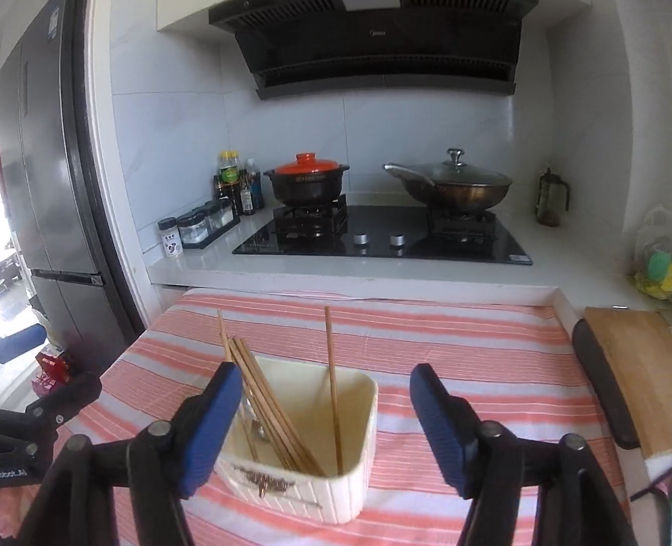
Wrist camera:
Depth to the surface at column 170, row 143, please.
79.8cm.
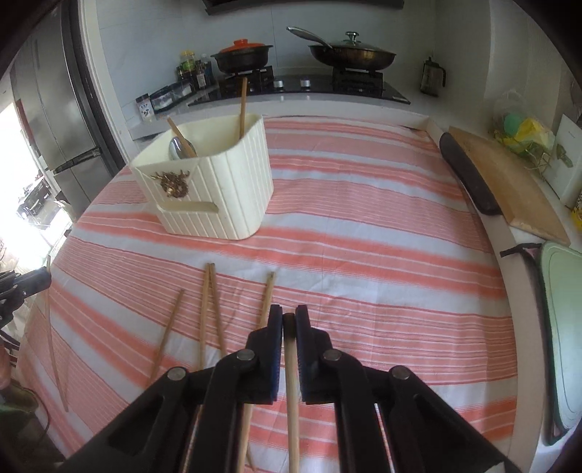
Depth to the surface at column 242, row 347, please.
20.3cm.
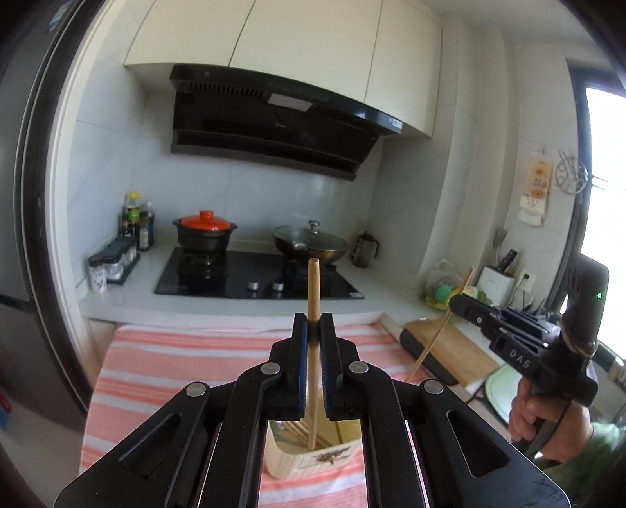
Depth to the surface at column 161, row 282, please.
67.7cm.
